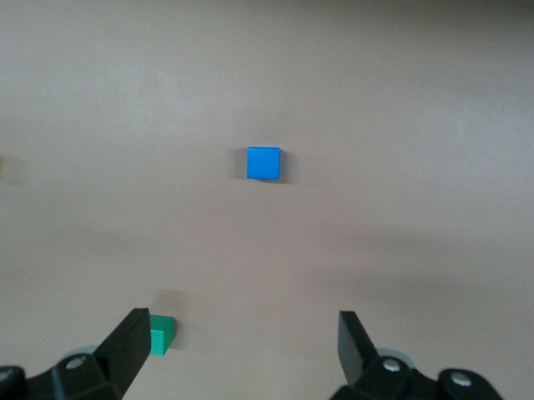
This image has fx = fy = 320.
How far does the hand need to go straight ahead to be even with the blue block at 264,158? Roughly 34.8cm ahead of the tips.
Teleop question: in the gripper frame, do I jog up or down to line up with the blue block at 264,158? Move up.
